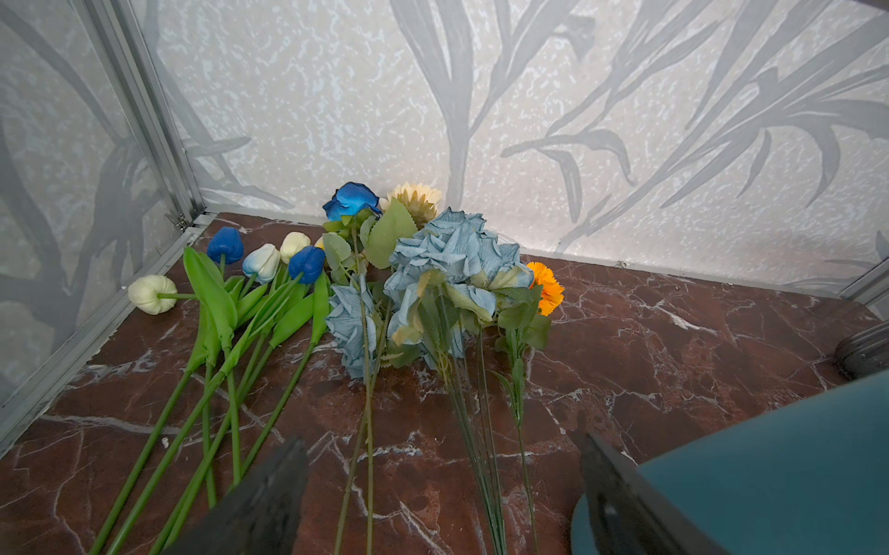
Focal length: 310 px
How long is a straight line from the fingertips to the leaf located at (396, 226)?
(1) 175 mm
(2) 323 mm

2

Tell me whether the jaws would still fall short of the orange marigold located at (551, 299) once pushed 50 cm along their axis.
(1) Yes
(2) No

2

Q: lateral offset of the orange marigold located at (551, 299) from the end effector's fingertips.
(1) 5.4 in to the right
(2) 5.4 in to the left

1

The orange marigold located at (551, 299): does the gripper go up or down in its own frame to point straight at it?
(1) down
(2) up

1

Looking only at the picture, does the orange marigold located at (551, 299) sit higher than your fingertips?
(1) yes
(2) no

1

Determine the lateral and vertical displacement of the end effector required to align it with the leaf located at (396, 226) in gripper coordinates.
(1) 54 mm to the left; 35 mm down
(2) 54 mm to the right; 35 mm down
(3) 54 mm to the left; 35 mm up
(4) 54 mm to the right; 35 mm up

1

